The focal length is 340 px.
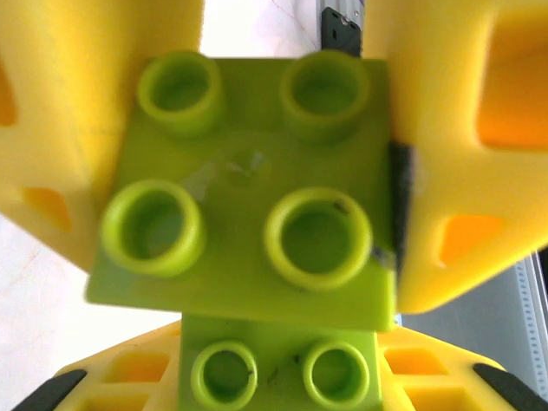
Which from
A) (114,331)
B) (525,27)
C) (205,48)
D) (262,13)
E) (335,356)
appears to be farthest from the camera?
(262,13)

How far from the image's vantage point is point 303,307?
36 mm

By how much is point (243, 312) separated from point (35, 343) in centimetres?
24.7

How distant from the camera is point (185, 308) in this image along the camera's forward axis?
36mm

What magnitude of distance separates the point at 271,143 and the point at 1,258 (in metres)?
0.253

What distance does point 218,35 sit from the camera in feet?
1.176

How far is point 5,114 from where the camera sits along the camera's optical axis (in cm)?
3.4

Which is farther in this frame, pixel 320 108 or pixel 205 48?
pixel 205 48

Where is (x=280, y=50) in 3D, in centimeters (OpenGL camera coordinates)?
(0.8, 18.5, -40.6)

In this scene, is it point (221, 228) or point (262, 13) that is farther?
point (262, 13)

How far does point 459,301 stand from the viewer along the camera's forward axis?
50.0 cm

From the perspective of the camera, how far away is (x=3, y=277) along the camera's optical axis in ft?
0.705

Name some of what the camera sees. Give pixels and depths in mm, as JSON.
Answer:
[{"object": "small lime-green brick", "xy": [276, 371], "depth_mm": 52}, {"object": "lime-green four-stud brick", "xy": [248, 182], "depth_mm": 39}]

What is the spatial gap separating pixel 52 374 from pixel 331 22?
0.497 metres

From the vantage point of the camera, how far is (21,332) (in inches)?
8.42

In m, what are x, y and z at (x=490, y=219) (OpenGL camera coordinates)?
(0.021, -0.001, -0.033)

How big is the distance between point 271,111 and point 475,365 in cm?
5.9

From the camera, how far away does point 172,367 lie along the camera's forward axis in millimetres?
63
